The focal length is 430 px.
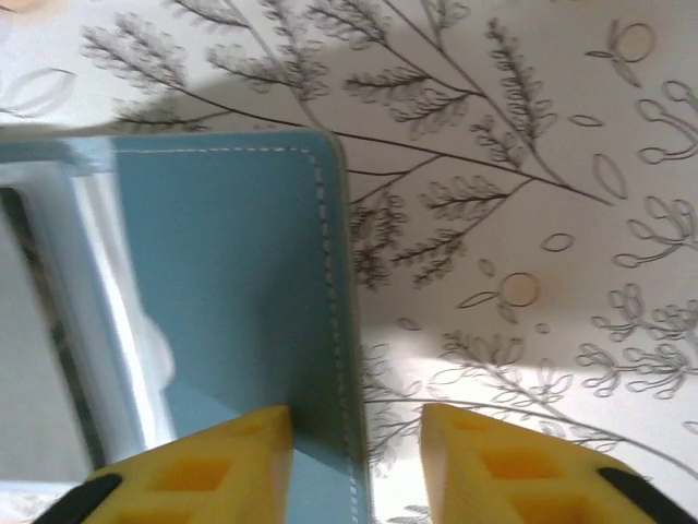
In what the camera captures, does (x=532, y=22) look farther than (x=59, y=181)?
No

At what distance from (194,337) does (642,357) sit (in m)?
0.112

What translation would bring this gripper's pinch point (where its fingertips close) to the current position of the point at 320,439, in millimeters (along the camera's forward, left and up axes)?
(26, 10, -14)

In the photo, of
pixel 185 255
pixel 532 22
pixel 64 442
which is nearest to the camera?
pixel 532 22

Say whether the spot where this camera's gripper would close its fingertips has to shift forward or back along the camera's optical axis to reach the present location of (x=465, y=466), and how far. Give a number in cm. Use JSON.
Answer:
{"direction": "back", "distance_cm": 2.9}

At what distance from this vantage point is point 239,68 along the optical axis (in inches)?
3.68

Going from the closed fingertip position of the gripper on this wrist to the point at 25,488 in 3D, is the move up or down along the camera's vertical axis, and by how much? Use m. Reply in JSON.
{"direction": "down", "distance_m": 0.043}

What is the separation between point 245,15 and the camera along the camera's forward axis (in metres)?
0.090

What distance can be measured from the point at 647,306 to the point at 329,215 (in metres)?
0.077

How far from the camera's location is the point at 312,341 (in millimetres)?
110

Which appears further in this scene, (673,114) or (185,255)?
(185,255)

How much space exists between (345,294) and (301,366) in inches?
0.92

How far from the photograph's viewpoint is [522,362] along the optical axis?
0.106 m

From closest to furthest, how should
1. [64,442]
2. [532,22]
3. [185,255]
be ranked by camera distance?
[532,22] → [185,255] → [64,442]

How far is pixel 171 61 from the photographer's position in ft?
0.312

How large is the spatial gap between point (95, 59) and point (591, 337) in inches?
5.28

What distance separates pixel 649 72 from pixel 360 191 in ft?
0.205

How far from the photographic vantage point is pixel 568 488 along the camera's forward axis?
5.8cm

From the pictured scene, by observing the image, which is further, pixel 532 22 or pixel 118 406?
pixel 118 406

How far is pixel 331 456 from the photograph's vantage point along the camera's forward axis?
0.396ft

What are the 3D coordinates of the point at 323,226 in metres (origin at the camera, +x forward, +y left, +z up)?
(0.100, 0.007, 0.008)

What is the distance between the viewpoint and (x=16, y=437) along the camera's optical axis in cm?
13.5

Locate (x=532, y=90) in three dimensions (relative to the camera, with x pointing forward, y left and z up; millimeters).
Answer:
(87, -37, 35)

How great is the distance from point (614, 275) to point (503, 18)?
0.200ft

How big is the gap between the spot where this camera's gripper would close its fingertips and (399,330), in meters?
0.026

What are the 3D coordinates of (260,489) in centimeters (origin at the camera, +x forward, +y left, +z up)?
(6.5, 1.4, -3.5)

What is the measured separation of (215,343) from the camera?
0.367 feet
